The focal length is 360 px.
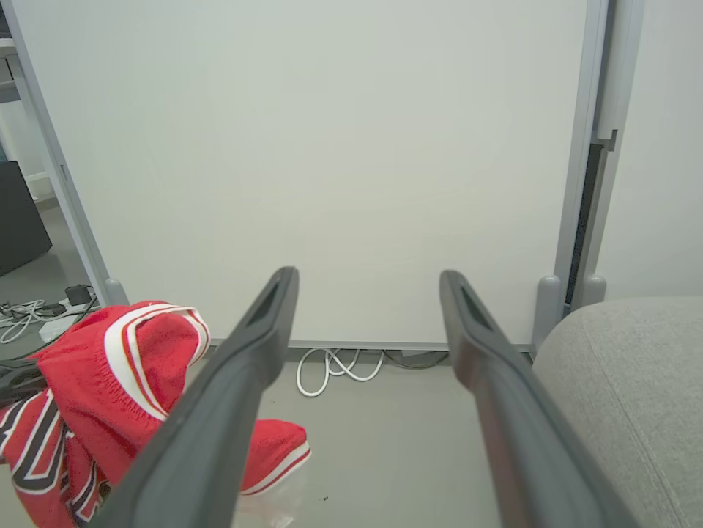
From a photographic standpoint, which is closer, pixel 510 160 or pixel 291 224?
pixel 510 160

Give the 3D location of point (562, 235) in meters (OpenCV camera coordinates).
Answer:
(0.381, -0.051, 0.627)

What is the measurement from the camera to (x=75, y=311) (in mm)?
1215

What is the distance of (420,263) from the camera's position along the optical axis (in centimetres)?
70.2

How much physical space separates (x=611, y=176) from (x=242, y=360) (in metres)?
0.689

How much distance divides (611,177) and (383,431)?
60.9cm

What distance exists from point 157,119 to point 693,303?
2.812 feet

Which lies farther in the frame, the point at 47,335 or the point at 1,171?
the point at 1,171

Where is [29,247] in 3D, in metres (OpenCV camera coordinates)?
(-1.615, -0.083, 1.832)

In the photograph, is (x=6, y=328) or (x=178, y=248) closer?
(x=178, y=248)

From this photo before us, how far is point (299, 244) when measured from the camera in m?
0.734

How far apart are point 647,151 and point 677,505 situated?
546mm

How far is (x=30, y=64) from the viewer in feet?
2.205

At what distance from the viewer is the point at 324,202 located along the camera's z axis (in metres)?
0.684

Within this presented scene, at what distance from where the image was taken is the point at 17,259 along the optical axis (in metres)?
1.766

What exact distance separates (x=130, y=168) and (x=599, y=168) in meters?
0.867

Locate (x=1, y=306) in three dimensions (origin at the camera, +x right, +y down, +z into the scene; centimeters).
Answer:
(-125.6, 15.1, 130.2)

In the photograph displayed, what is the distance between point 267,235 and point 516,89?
51.8 centimetres

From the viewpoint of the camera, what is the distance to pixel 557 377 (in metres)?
0.370

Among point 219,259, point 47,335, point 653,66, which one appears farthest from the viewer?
point 47,335

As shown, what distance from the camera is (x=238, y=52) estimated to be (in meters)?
0.596

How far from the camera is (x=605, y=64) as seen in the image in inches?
20.12

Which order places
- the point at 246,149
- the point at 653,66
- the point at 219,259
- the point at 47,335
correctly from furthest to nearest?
the point at 47,335
the point at 219,259
the point at 246,149
the point at 653,66
